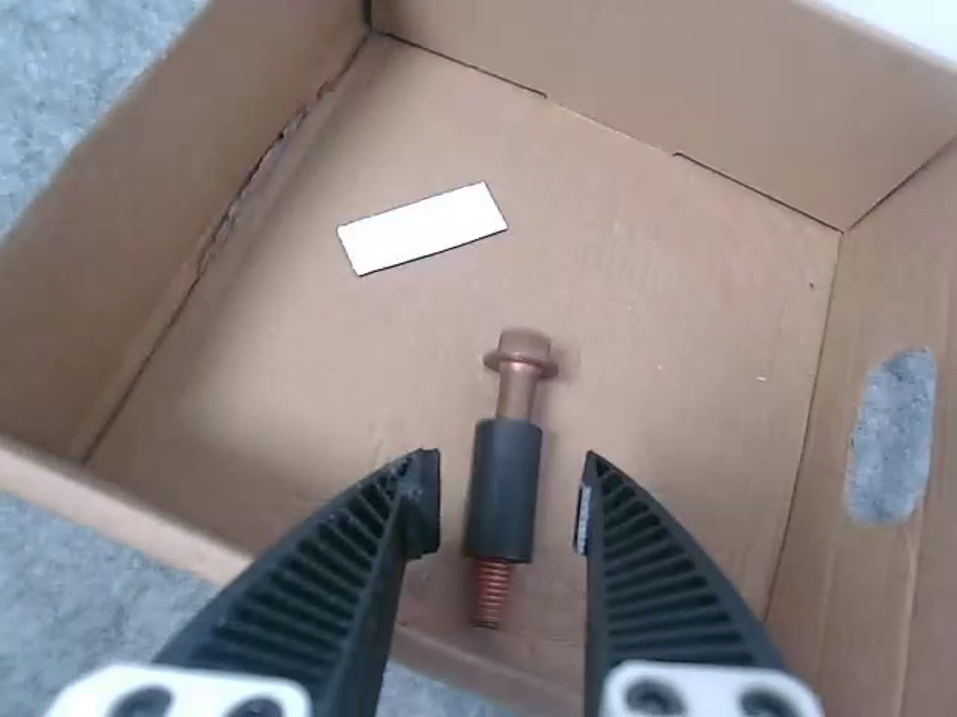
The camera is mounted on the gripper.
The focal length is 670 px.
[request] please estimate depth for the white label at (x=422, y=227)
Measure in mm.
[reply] The camera is 209 mm from the white label at (x=422, y=227).
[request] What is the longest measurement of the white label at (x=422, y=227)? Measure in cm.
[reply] I'd guess 5.1 cm.
